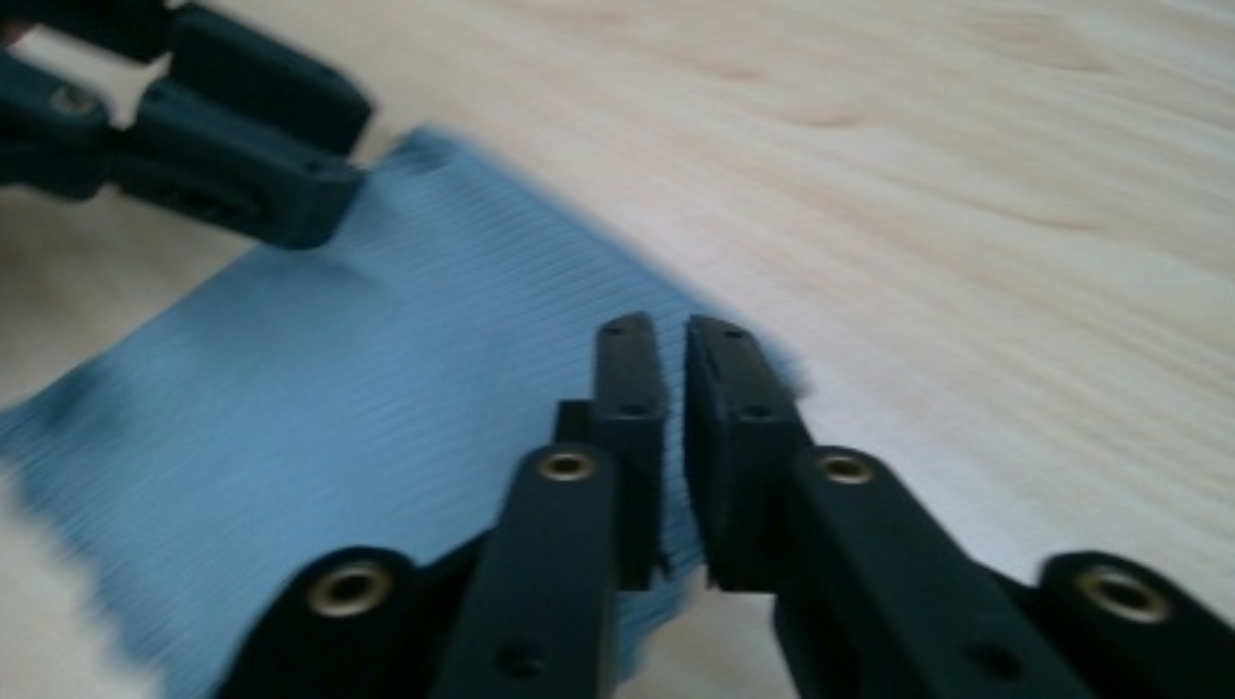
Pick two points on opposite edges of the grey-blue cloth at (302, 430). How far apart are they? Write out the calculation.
Physical span ≈ 12.1 cm
Endpoints: (99, 569), (593, 234)
Apparent span = √((593 − 99)² + (569 − 234)²) = 597 px
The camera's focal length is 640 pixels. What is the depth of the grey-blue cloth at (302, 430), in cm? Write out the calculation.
Distance from the camera = focal length × physical span / apparent span = 640 × 12.1 / 597 = 13.0 cm
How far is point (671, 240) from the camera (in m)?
0.16
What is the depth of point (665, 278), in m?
0.14
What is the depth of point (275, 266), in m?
0.15
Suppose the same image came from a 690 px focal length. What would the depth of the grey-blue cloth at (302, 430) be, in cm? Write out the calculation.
Distance from the camera = focal length × physical span / apparent span = 690 × 12.1 / 597 = 14.0 cm
